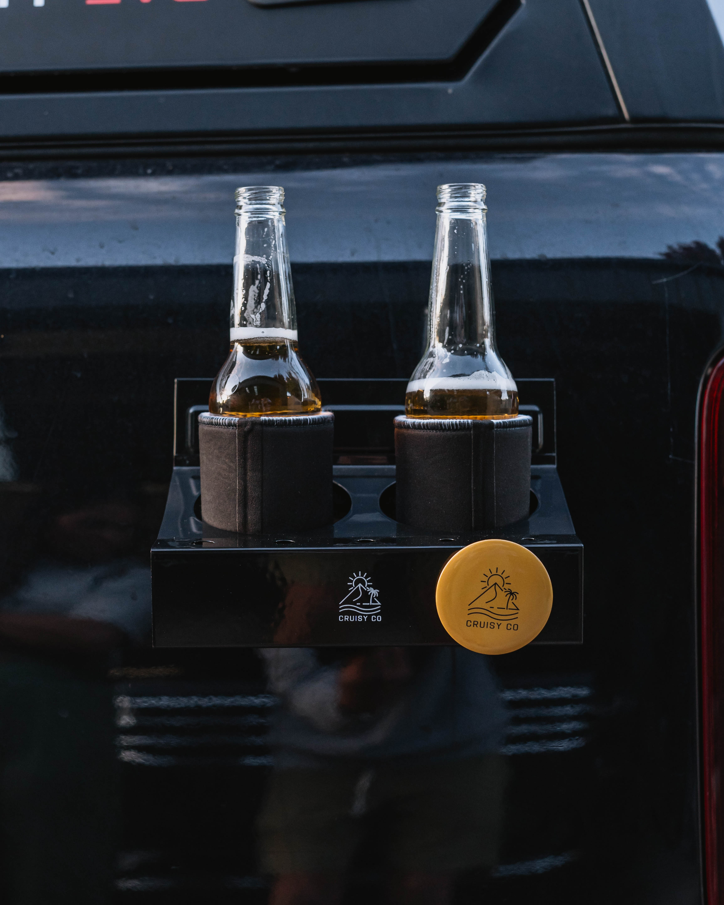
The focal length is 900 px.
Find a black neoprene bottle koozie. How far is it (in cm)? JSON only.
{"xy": [461, 472], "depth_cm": 48.3}
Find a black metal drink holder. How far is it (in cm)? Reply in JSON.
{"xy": [350, 549], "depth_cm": 46.8}
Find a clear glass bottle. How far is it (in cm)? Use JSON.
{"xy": [461, 320], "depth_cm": 50.6}
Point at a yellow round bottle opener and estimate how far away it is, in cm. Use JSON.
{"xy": [493, 596], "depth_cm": 46.0}
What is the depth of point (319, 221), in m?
0.524
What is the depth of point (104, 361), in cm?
51.1
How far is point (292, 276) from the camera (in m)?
0.519
